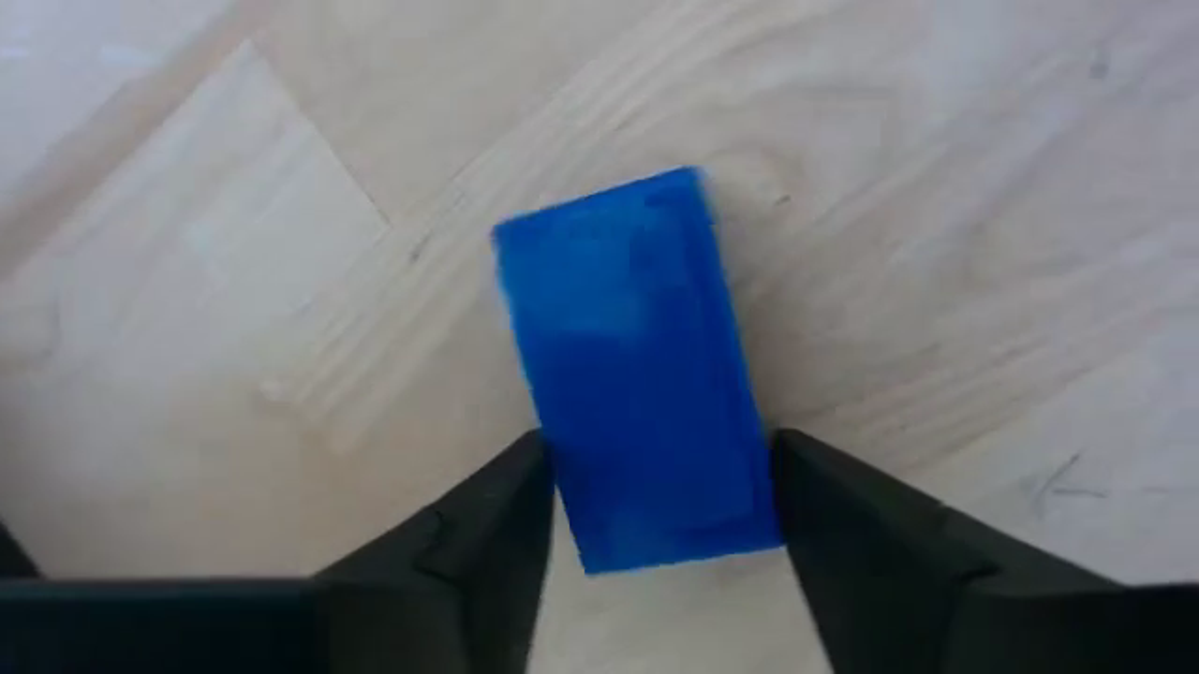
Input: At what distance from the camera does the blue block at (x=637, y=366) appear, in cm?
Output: 9.3 cm.
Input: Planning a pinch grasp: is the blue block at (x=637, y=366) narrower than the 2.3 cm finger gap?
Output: No.
